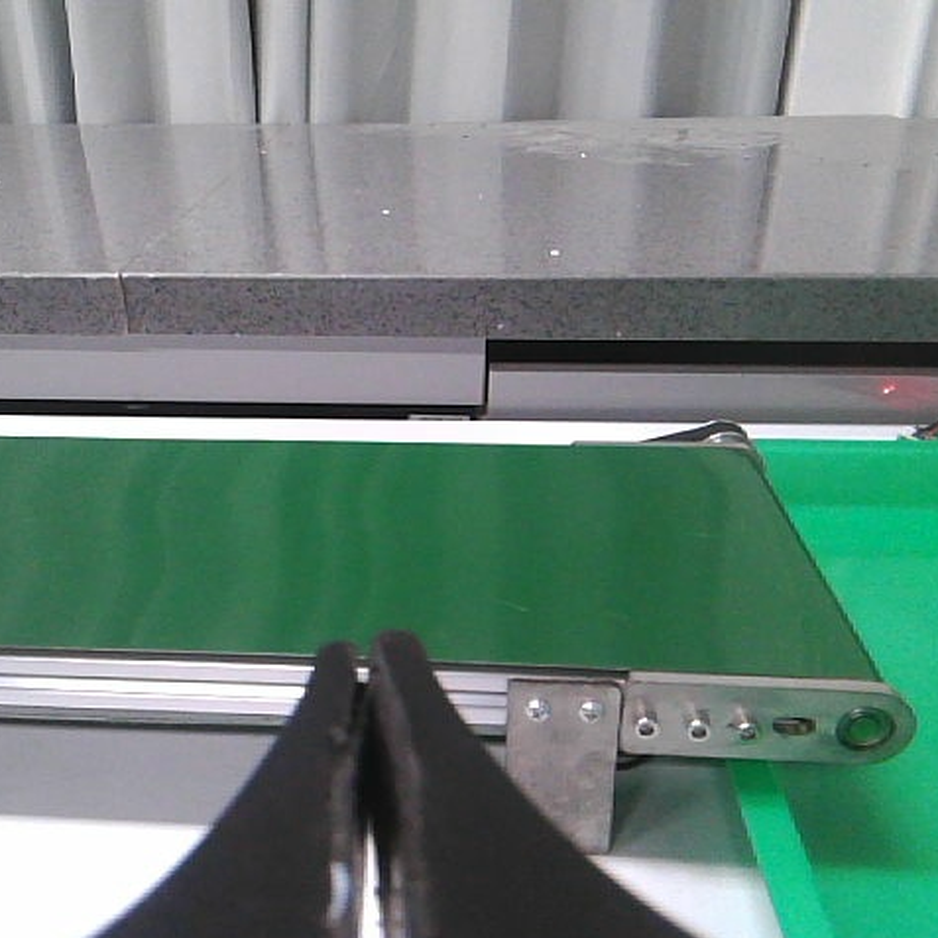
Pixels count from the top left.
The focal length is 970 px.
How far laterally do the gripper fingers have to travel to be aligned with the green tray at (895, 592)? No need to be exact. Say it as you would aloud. right: twenty-four centimetres
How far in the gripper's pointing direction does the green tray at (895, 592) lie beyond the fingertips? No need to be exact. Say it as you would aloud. twenty-nine centimetres
